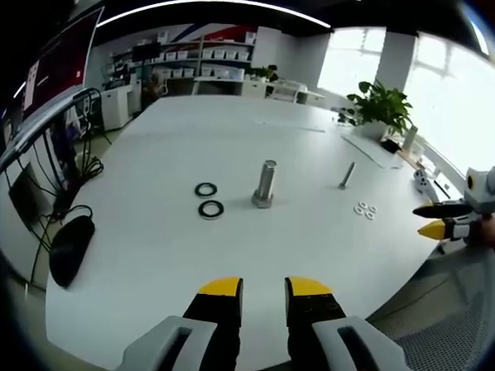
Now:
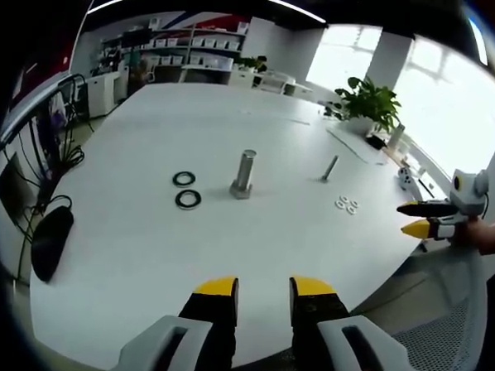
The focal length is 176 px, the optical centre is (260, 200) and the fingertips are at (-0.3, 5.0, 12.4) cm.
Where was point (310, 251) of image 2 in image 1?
[330, 257]
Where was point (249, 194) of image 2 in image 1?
[270, 203]
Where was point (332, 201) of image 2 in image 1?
[350, 207]
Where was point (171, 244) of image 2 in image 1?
[194, 253]
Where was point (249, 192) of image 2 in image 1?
[271, 201]
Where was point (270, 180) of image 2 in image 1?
[290, 188]
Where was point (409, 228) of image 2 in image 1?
[425, 229]
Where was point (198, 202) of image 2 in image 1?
[221, 212]
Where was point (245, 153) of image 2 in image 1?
[266, 164]
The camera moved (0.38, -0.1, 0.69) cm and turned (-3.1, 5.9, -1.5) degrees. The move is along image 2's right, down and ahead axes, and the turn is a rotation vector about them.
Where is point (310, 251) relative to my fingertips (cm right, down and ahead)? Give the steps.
Same point in image 1: (330, 257)
Lens distortion: small
With the camera's turn undone = (330, 257) rotated by (3.1, -5.9, 1.5) degrees = (308, 246)
Shift in y = 246 − 251 = -5 px, too small to triangulate
Estimated depth ≈ 21.6 cm
Right of the camera ≈ 6.5 cm
Down from the camera ≈ 6.6 cm
Offset = (right, down, depth) − fingertips = (6.5, 6.6, 21.6) − (-0.3, 5.0, 12.4) = (6.8, 1.6, 9.2) cm
Would closing now pinch that exact spot? no
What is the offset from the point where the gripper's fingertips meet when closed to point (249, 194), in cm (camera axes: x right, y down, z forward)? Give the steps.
Same point in image 1: (270, 203)
Lens distortion: small
With the camera's turn undone = (270, 203) rotated by (3.1, -5.9, 1.5) degrees = (252, 193)
Shift in x = 252 − 249 = 3 px, too small to triangulate
Estimated depth ≈ 25.1 cm
Right of the camera = (x − centre x) × depth / focal length = (249 − 260) × 25.1 / 176 = -1.6 cm
Down from the camera = (y − centre y) × depth / focal length = (194 − 200) × 25.1 / 176 = -0.9 cm
Offset = (right, down, depth) − fingertips = (-1.6, -0.9, 25.1) − (-0.3, 5.0, 12.4) = (-1.3, -5.9, 12.7) cm
Would closing now pinch that exact spot? no
